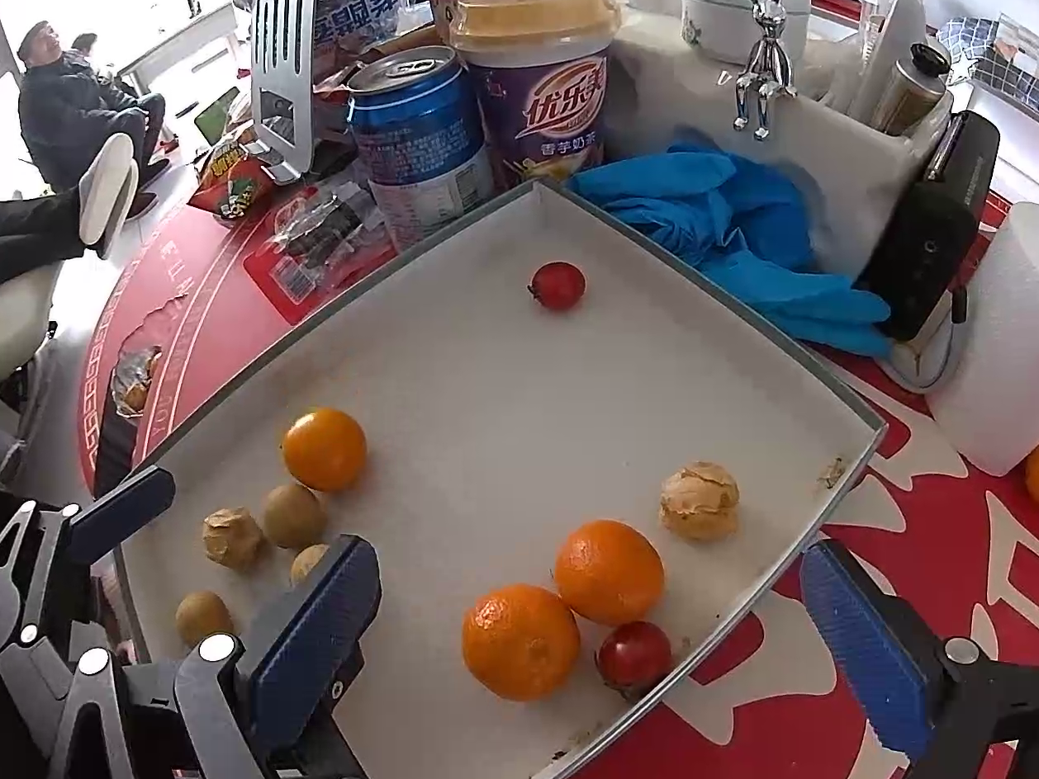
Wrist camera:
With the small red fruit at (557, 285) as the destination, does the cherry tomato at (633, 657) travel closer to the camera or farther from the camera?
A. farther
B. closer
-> A
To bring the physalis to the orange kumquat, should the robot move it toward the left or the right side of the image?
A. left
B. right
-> A
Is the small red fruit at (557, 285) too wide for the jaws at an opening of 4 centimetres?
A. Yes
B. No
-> B
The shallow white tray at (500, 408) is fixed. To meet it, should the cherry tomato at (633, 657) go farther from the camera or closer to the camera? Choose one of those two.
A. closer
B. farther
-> B
